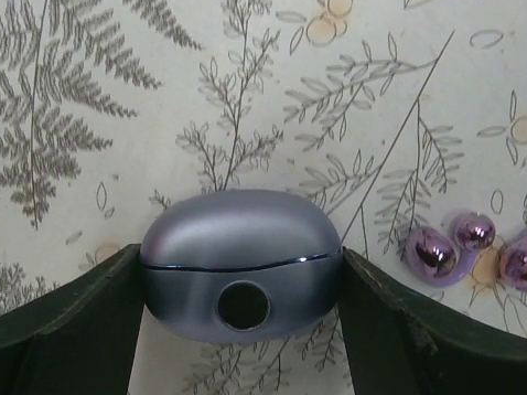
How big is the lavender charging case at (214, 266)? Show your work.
Real size: about 5.9 cm
Edge pixels: (144, 270), (342, 260)
Size in the image = sqrt((342 - 144)^2 + (270 - 260)^2) = 198 px
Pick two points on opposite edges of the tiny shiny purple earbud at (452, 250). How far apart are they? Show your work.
Real size: about 2.9 cm
Edge pixels: (407, 264), (493, 239)
Size in the image = sqrt((493 - 407)^2 + (264 - 239)^2) = 90 px
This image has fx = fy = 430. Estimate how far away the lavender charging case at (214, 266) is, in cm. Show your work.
Depth = focal length * real size / size in the image = 430 * 5.9 / 198 = 12.8 cm
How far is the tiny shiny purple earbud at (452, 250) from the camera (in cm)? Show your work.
Depth = focal length * real size / size in the image = 430 * 2.9 / 90 = 13.9 cm
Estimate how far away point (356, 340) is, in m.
0.119
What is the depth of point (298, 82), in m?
0.143
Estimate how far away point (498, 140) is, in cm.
14.6
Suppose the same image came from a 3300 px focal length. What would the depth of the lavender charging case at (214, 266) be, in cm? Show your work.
Depth = focal length * real size / size in the image = 3300 * 5.9 / 198 = 98.3 cm
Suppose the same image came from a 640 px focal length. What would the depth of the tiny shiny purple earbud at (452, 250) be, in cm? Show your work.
Depth = focal length * real size / size in the image = 640 * 2.9 / 90 = 20.6 cm
